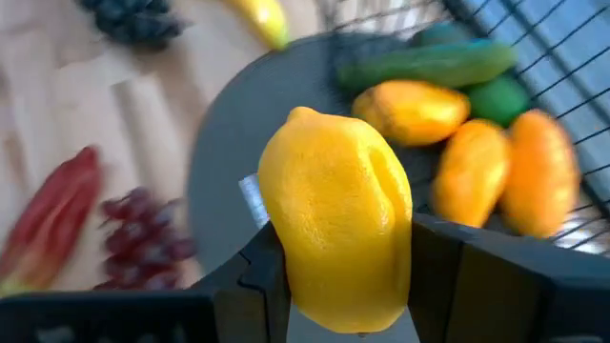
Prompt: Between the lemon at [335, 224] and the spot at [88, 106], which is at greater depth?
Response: The spot at [88, 106]

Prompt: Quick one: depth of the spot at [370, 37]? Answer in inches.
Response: 15 inches

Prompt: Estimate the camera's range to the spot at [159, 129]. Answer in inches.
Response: 12 inches

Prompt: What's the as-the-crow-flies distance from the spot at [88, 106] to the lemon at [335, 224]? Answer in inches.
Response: 13 inches

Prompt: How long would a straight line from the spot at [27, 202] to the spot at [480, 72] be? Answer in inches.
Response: 17 inches

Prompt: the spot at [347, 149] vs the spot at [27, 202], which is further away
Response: The spot at [27, 202]

